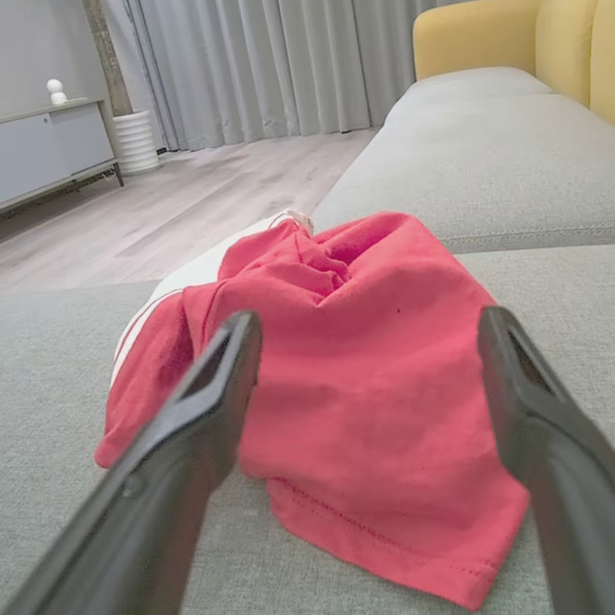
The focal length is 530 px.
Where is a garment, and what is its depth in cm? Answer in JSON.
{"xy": [350, 370], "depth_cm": 22.4}
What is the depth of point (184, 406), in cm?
8.1
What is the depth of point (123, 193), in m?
2.935
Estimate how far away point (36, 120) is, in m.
2.492
